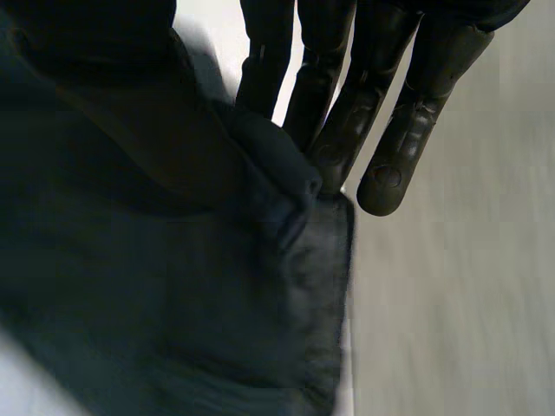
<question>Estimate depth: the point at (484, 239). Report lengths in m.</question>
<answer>Roughly 0.551 m.</answer>
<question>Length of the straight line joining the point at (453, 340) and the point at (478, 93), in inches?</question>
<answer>Roughly 16.5 in.</answer>
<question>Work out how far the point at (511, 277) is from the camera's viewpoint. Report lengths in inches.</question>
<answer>Roughly 20.7 in.</answer>
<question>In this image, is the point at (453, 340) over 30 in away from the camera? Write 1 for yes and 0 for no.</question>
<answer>0</answer>
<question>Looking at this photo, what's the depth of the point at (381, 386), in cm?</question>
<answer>Roughly 61.1 cm.</answer>
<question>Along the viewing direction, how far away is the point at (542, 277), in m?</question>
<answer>Roughly 0.506 m.</answer>
